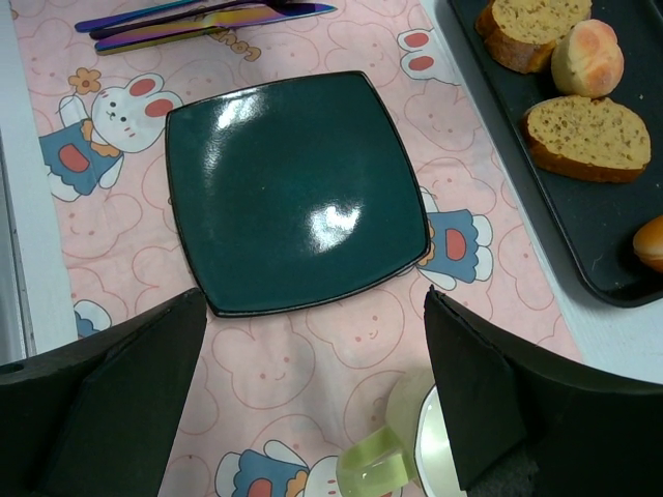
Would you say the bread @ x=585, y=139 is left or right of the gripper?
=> right
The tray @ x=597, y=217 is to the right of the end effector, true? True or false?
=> true
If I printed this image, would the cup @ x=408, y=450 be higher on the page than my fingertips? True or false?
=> false
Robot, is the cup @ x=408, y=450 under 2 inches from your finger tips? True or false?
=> false
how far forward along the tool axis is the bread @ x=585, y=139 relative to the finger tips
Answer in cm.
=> 20.9 centimeters
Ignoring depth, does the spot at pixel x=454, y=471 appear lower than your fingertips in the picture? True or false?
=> true
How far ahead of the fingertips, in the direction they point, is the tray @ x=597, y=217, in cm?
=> 16.2 centimeters
